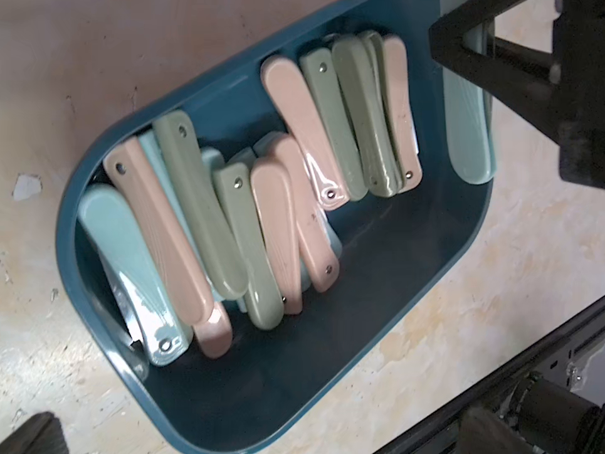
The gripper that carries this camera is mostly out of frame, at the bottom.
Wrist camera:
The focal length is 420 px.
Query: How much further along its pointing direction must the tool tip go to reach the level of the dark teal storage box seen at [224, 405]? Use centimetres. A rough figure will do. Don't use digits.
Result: Nine centimetres.
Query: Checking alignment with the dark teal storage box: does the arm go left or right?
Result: Left.
